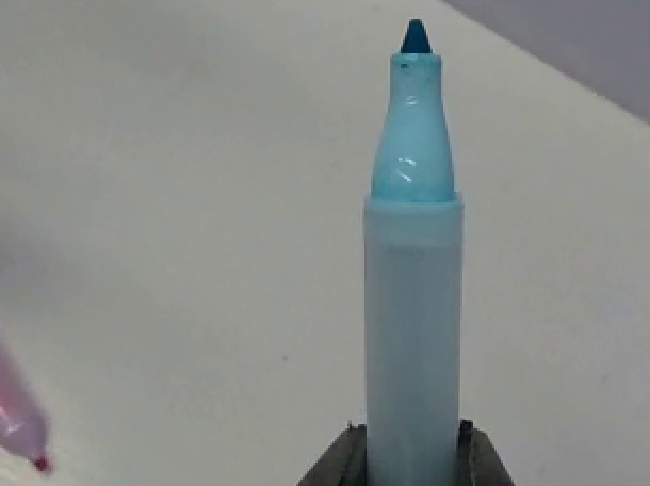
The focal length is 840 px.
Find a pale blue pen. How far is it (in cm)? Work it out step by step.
Position in the image: (414, 352)
Opposite edges: (365, 353), (459, 353)
Apparent size = 459 − 365 = 94 px
Real size ≈ 1.4 cm
Depth = focal length × real size ÷ apparent size = 840 × 1.4 ÷ 94 = 12.5 cm
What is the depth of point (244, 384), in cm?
45.5
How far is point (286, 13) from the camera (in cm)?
54.1
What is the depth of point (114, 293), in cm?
44.9
